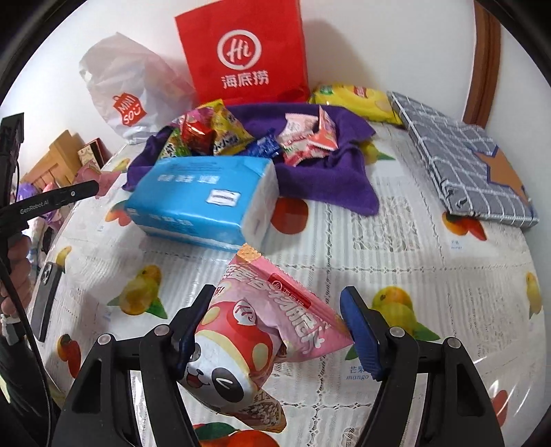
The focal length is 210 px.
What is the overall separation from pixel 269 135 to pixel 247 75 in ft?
0.530

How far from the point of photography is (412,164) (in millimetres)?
257

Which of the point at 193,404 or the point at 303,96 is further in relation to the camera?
the point at 303,96

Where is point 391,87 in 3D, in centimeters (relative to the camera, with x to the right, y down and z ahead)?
(26.7, -35.1, 36.7)

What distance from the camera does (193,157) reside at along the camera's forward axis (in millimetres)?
209

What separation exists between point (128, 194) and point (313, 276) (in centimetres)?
32.4

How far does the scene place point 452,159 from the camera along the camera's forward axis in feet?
0.742

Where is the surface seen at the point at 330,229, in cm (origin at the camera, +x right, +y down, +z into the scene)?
(5.1, -0.4, 20.8)

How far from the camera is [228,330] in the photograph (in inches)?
2.69

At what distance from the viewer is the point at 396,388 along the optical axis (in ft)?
0.142

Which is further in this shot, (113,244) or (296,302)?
(113,244)

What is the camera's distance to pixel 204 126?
0.272 metres

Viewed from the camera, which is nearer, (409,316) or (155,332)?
(155,332)

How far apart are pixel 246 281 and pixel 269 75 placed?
1.210 ft

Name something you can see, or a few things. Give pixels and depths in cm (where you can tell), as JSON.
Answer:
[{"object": "phone", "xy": [48, 299]}, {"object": "grey checked notebook", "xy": [465, 158]}, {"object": "large pink panda snack bag", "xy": [255, 330], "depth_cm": 7.2}]

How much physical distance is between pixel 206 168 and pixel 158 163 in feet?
0.267

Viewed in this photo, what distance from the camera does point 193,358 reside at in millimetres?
64

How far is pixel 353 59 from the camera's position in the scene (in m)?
0.335
